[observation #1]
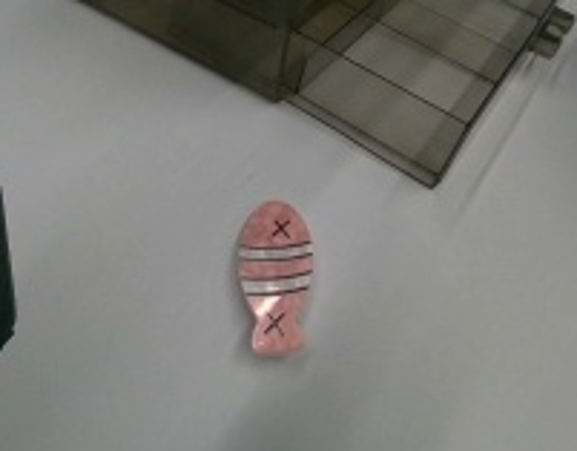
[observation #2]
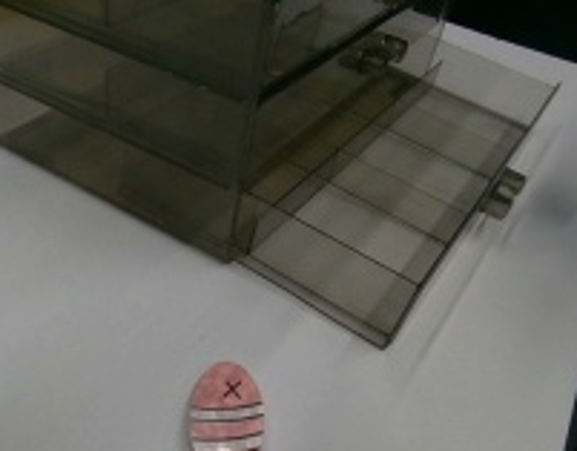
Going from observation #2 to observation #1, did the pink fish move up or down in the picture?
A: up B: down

A: up

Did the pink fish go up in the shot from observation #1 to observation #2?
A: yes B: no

B: no

